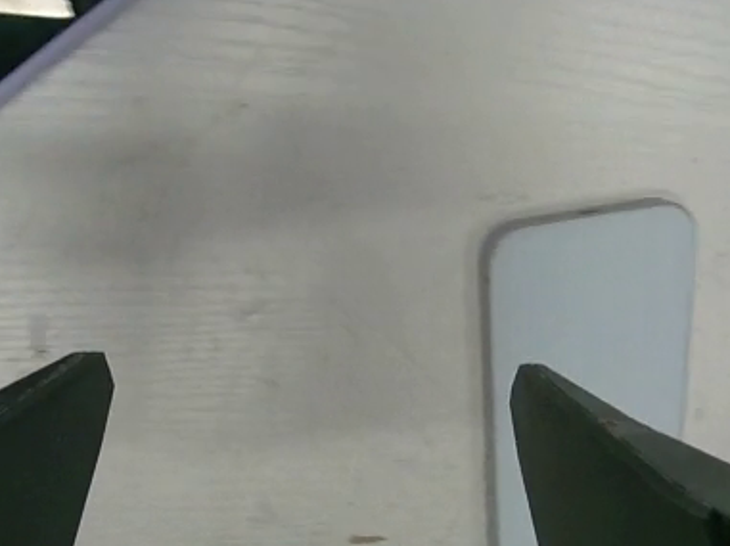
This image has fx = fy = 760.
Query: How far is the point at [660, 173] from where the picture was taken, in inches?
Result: 9.3 in
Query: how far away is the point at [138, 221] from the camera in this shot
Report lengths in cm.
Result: 20.0 cm
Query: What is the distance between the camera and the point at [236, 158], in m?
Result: 0.202 m
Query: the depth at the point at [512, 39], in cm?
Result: 21.1 cm
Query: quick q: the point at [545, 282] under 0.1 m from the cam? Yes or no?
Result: no
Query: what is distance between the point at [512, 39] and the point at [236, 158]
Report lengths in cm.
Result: 8.3 cm
